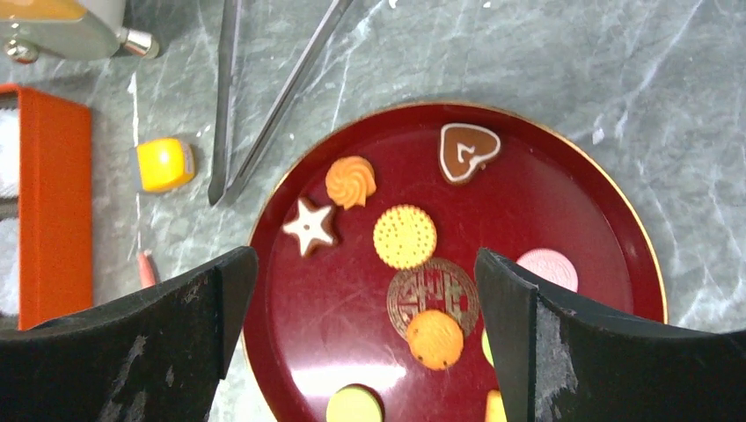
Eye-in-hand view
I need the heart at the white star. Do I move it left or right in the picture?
left
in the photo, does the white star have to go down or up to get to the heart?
up
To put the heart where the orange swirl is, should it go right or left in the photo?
left
